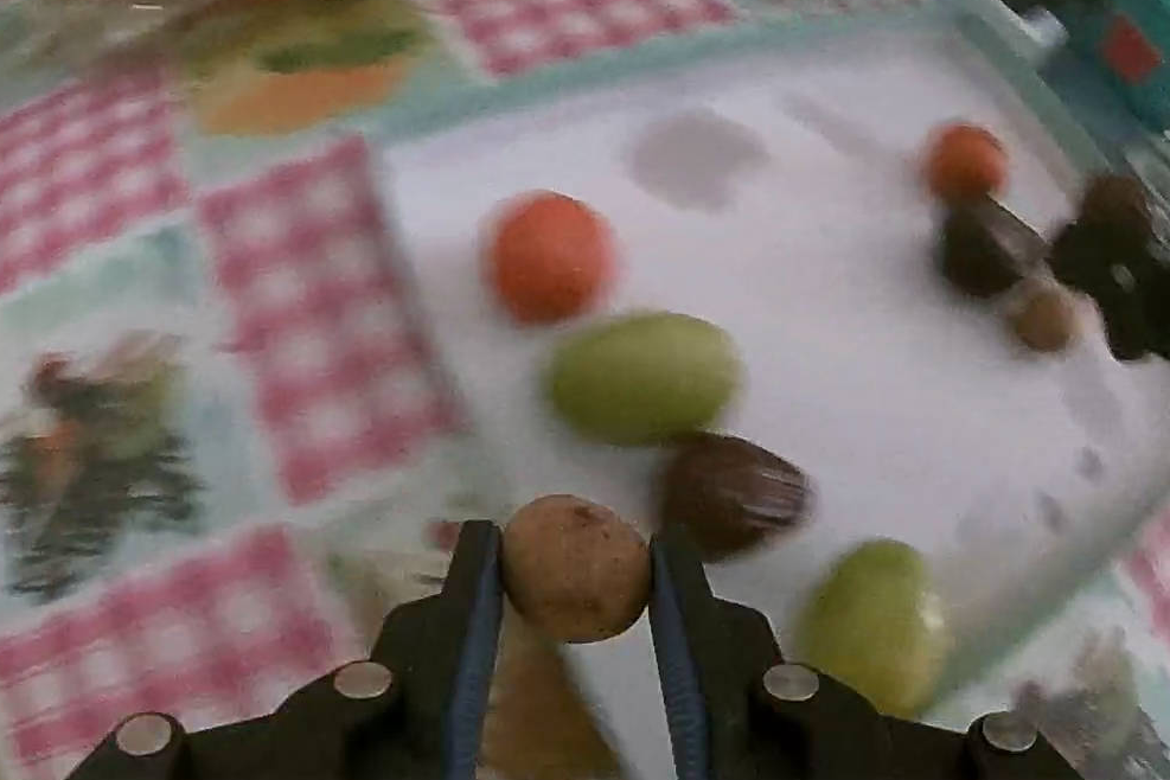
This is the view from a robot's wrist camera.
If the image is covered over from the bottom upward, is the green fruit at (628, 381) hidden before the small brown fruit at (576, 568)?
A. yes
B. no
B
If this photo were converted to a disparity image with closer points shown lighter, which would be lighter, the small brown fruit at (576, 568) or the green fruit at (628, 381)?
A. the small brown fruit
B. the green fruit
A
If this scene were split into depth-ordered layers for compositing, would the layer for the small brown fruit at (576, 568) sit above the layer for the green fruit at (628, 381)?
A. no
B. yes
B
